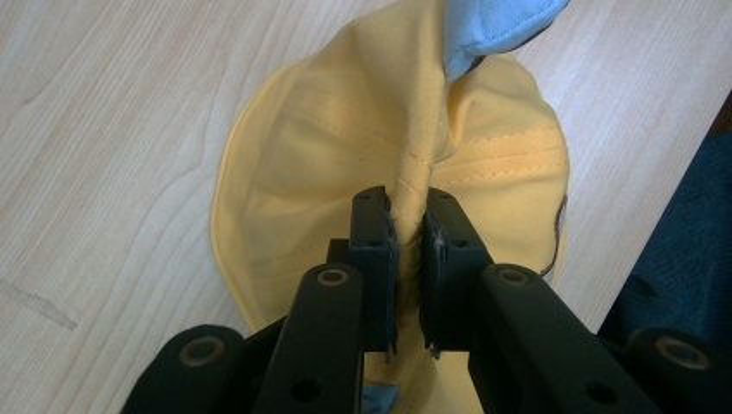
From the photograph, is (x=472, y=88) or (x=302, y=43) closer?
(x=472, y=88)

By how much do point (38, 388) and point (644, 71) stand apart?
1.291 feet

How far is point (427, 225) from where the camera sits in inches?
3.60

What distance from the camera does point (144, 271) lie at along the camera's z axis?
0.710 feet

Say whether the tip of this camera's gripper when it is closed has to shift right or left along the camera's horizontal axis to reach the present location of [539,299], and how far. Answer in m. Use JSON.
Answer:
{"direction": "right", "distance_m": 0.021}

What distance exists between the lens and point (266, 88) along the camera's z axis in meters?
0.214

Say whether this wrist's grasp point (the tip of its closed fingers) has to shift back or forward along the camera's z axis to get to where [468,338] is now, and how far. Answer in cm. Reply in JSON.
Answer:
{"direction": "back", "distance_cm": 3.1}

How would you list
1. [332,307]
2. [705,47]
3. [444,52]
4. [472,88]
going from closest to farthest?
[332,307]
[444,52]
[472,88]
[705,47]

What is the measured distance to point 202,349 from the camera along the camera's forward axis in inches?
2.34

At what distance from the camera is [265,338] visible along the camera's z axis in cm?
6.7

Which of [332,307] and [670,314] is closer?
[332,307]

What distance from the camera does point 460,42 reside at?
0.092 metres

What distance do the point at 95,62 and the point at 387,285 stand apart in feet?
0.781

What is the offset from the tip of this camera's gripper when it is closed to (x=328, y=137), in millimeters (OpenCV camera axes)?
(-25, -36, 40)

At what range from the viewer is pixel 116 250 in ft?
0.712

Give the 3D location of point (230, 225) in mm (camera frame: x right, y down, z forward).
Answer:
(-77, 10, 212)

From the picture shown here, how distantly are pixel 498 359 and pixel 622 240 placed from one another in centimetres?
18.7

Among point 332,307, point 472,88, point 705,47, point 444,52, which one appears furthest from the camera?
point 705,47

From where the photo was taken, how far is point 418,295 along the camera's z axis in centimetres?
9.6

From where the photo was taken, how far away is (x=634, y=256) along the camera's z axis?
0.209m

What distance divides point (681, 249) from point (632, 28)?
135mm

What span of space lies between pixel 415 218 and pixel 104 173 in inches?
8.18

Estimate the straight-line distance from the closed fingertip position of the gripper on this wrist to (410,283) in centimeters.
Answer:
2.1

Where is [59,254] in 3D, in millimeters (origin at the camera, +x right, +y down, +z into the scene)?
(-180, 28, 218)

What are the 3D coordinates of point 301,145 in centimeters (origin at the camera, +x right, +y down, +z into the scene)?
(-2.8, -2.6, 16.0)

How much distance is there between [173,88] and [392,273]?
0.652ft

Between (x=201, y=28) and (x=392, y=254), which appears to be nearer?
(x=392, y=254)
